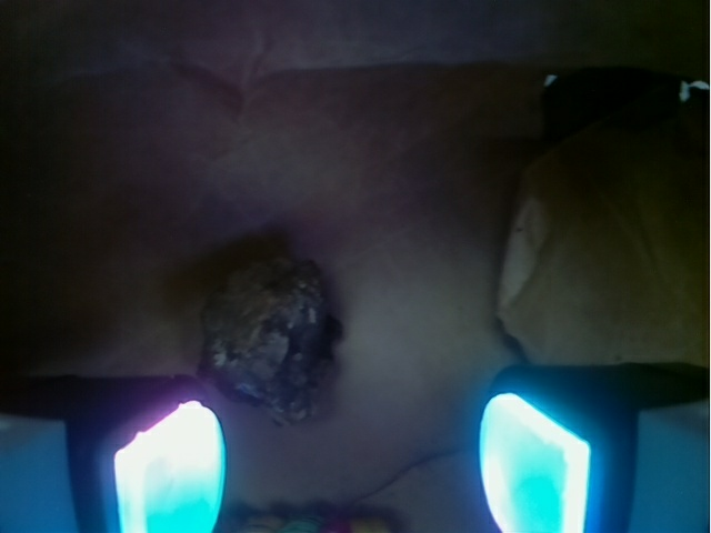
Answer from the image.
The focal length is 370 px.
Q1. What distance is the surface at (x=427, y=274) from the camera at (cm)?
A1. 10.8

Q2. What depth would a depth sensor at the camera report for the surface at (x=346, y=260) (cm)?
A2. 10.5

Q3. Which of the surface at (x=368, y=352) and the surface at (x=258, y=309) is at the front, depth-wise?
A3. surface at (x=258, y=309)

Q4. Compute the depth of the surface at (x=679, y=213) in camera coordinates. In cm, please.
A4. 10.1

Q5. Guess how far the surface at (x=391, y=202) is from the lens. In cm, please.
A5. 10.6

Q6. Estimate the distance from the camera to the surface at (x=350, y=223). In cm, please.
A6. 10.5

